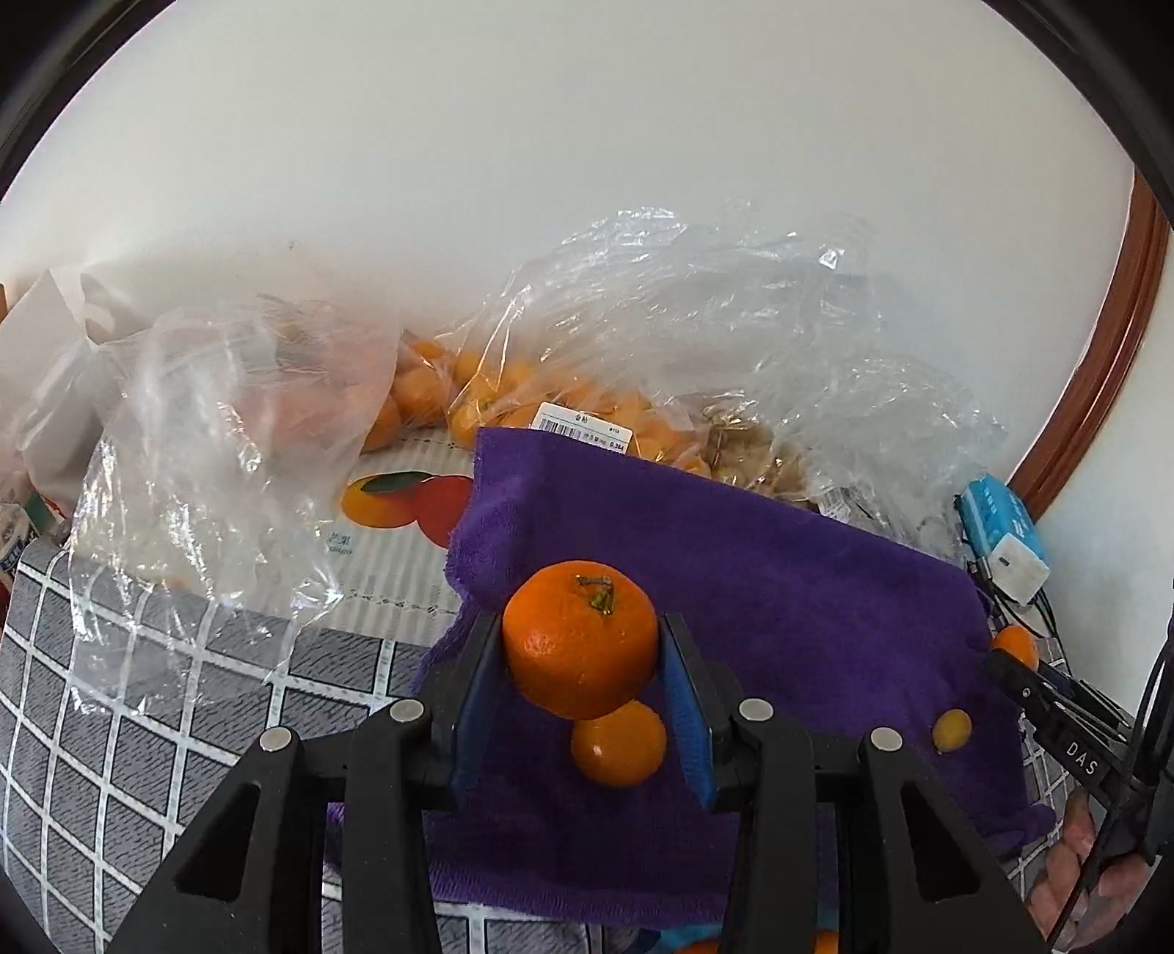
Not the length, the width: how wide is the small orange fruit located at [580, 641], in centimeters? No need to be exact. 4 cm
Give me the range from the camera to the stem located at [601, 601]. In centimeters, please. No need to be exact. 11 cm
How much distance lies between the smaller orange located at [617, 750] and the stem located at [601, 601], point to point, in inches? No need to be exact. 3 in
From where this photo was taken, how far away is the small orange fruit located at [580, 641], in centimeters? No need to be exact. 10 cm
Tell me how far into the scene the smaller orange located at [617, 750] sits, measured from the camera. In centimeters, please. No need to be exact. 14 cm
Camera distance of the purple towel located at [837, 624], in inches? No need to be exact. 9 in
